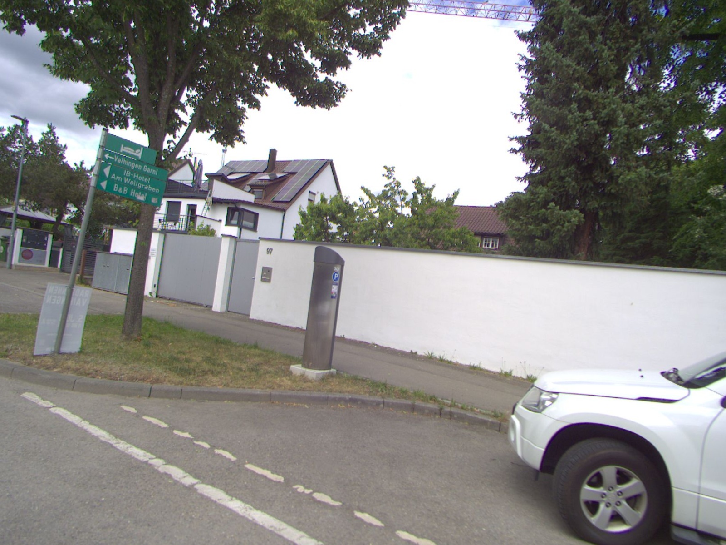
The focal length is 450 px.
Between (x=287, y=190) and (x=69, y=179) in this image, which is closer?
(x=69, y=179)

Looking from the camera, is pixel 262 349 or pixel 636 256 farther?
pixel 636 256

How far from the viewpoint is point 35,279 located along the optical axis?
53.9ft

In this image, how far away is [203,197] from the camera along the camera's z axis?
30444 millimetres

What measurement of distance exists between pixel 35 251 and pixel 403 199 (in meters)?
17.3

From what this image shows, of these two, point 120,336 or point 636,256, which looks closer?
point 120,336

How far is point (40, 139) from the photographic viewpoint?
64.0 ft

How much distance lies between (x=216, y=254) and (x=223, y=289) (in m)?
1.26

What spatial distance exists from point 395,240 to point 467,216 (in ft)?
40.6

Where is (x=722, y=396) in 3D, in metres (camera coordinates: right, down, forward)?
(2.29, 0.76, 2.83)

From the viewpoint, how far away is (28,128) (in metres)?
19.0

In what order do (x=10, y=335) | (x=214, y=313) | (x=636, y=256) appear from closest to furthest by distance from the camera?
(x=10, y=335) → (x=214, y=313) → (x=636, y=256)

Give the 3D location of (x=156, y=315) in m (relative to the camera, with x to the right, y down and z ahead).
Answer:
(-5.05, 1.02, 10.94)

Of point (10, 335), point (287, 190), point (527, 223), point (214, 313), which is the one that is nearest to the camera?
point (10, 335)

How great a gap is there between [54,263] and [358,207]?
15581mm

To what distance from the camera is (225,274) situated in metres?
13.3

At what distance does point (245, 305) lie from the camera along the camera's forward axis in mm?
12982

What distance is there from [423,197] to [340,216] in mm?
4688

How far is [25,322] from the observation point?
7.52m

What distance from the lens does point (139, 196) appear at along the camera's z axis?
6145mm

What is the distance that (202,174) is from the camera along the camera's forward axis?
32.5m

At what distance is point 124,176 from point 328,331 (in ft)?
11.1

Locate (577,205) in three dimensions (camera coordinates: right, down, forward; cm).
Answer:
(465, -138, 972)
